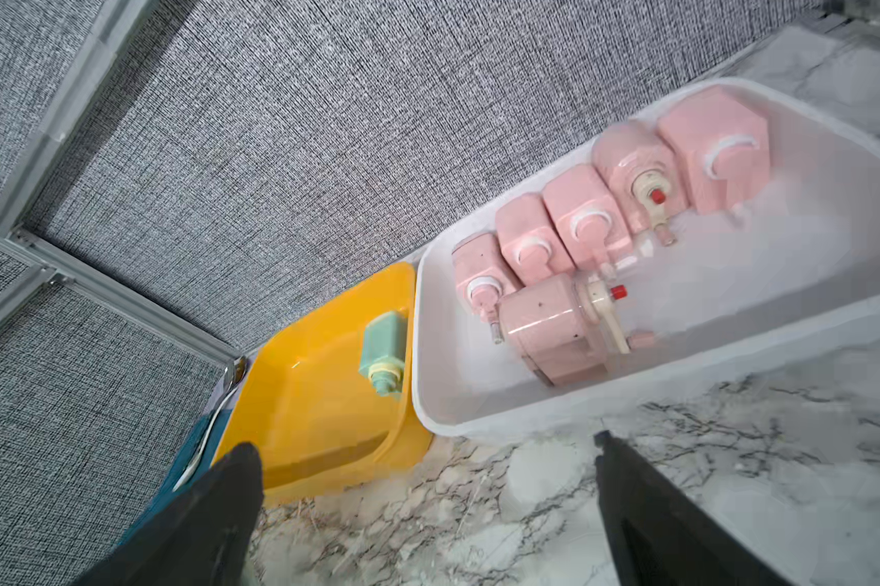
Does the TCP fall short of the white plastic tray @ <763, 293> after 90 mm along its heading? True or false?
true
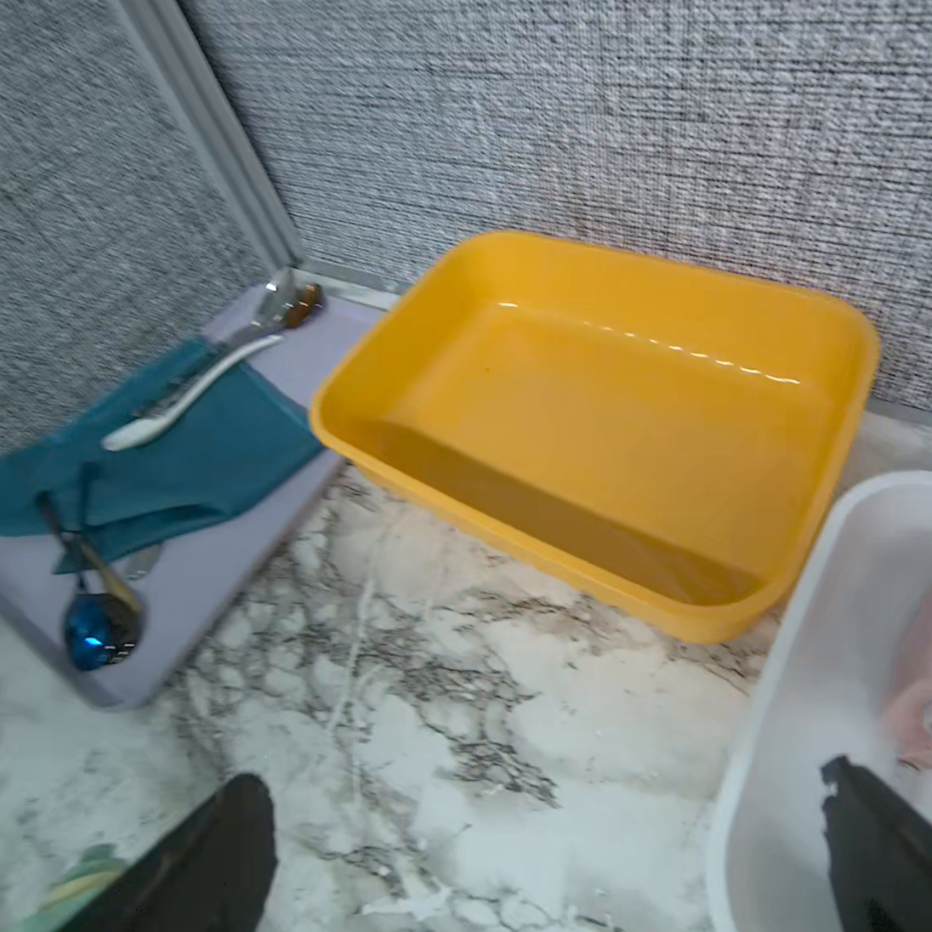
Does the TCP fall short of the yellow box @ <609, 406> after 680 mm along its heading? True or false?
false
